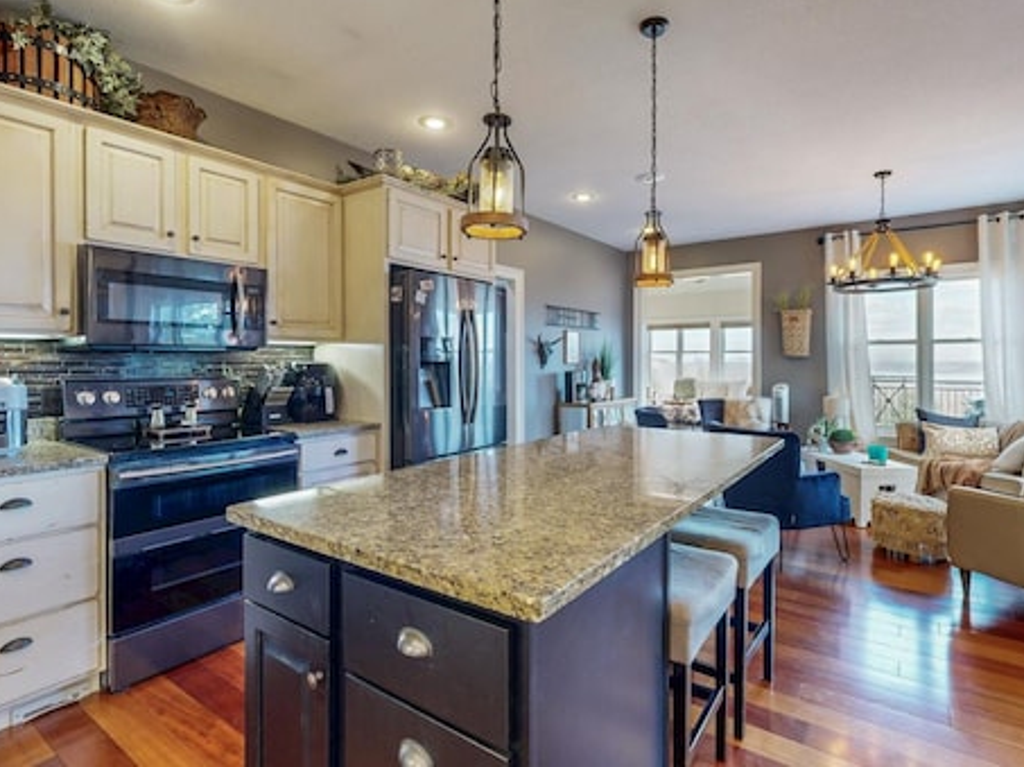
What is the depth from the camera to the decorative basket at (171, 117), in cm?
251.0
